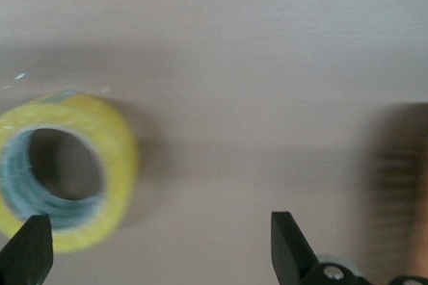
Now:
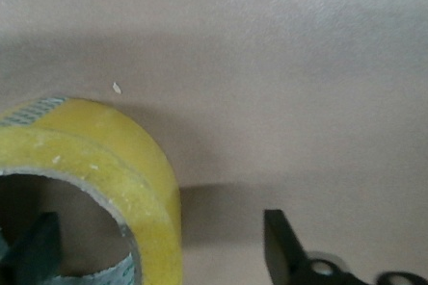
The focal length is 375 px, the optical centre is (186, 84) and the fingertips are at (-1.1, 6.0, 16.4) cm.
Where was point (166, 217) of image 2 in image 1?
[124, 158]
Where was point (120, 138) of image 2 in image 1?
[106, 115]
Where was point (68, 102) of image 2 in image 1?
[79, 94]
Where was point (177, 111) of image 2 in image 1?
[140, 105]
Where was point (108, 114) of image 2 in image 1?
[100, 102]
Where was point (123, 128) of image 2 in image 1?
[108, 111]
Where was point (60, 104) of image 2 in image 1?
[74, 95]
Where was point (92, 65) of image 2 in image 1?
[94, 74]
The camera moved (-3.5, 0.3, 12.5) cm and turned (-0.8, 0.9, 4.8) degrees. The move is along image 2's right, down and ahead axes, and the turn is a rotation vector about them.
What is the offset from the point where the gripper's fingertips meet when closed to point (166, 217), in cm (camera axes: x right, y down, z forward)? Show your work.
Match in image 1: (124, 158)
Lens distortion: small
Corrected for the turn = (124, 158) rotated by (0.8, -0.9, -4.8) degrees = (124, 158)
Shift in y = 158 − 217 = -59 px
Pixels from centre = 158 − 84 = 74 px
Depth = (focal length × move down − pixels from centre × move ahead) / shift = (375 × 0.3 − 74 × 12.5) / (-59) = (112.5 − 925) / (-59) = -812.5 / (-59) = 13.8 cm
Right of the camera = (x − centre x) × depth / focal length = (166 − 186) × 13.8 / 375 = -0.7 cm
Down from the camera = (y − centre y) × depth / focal length = (217 − 84) × 13.8 / 375 = 4.9 cm
From the fingertips = (right, down, depth) − fingertips = (-0.7, 4.9, 13.8) − (-1.1, 6.0, 16.4) = (0.4, -1.1, -2.6) cm
Is that point where the fingertips would close? maybe
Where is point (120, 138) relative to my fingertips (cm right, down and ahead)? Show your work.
Match in image 1: (106, 115)
Lens distortion: small
Corrected for the turn = (106, 115) rotated by (0.8, -0.9, -4.8) degrees = (103, 117)
Shift in y = 117 − 138 = -21 px
Pixels from centre = 117 − 84 = 33 px
Depth = (focal length × move down − pixels from centre × move ahead) / shift = (375 × 0.3 − 33 × 12.5) / (-21) = (112.5 − 412.5) / (-21) = -300 / (-21) = 14.3 cm
Right of the camera = (x − centre x) × depth / focal length = (120 − 186) × 14.3 / 375 = -2.5 cm
Down from the camera = (y − centre y) × depth / focal length = (138 − 84) × 14.3 / 375 = 2.1 cm
From the fingertips = (right, down, depth) − fingertips = (-2.5, 2.1, 14.3) − (-1.1, 6.0, 16.4) = (-1.4, -3.9, -2.1) cm
Is that point where the fingertips would close? no
